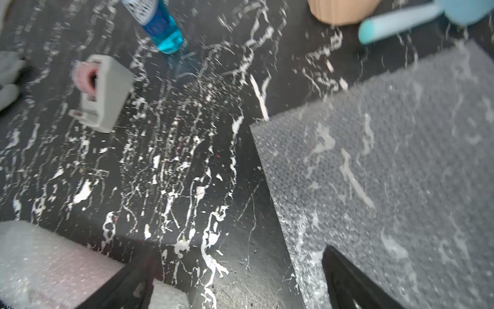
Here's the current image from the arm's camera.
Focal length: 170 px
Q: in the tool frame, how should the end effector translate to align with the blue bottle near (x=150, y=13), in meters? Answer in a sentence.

The gripper is lined up with the blue bottle near (x=150, y=13) once it moves 0.139 meters to the left and 0.152 meters up.

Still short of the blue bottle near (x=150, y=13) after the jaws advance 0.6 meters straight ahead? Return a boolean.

false

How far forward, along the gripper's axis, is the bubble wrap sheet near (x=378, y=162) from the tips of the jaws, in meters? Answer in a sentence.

For the fingertips to be even with the bubble wrap sheet near (x=378, y=162), the arm must advance 0.128 meters.

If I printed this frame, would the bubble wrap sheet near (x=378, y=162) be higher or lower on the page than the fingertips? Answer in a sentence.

The bubble wrap sheet near (x=378, y=162) is higher in the frame.

